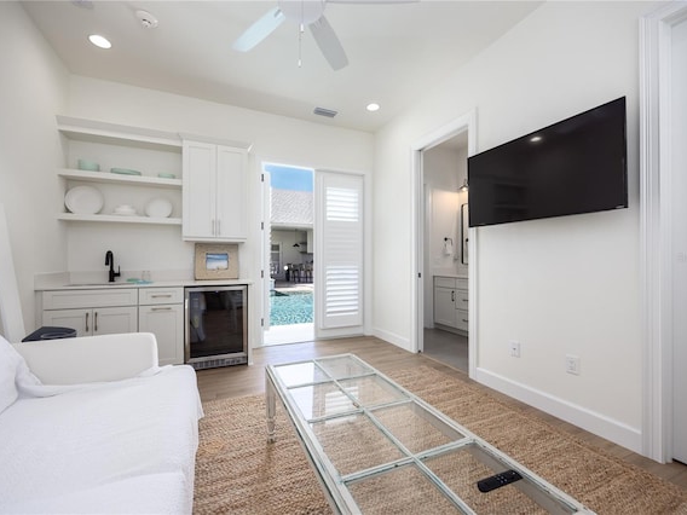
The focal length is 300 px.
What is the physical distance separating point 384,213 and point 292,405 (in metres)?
3.14

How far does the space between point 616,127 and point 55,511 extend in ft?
9.01

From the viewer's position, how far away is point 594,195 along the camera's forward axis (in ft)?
5.98

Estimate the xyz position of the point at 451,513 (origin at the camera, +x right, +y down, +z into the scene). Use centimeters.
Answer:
(32, 77, 93)

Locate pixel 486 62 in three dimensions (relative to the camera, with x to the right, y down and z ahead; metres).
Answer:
(1.22, -1.67, 2.64)

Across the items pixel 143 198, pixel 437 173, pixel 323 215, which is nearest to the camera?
pixel 143 198

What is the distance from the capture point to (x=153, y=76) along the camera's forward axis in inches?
117

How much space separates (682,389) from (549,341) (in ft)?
2.13

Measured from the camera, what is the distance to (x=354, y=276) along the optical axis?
14.0 feet

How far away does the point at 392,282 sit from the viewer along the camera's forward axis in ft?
12.9

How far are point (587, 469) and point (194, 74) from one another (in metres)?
4.15

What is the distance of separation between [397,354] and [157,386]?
2563mm

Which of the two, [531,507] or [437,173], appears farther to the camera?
[437,173]

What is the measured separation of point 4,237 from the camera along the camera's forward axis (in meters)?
1.83

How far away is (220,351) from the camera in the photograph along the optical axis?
3041 mm

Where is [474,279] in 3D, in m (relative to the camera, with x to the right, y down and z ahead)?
(1.18, 0.20, 2.77)

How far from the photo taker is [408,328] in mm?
3619

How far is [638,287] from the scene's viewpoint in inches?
68.7

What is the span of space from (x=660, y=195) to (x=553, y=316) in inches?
36.4

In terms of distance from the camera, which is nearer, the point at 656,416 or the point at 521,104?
the point at 656,416

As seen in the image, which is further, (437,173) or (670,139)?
(437,173)

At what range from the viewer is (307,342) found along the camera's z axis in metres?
3.93

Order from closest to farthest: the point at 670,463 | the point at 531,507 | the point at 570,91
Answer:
the point at 531,507, the point at 670,463, the point at 570,91
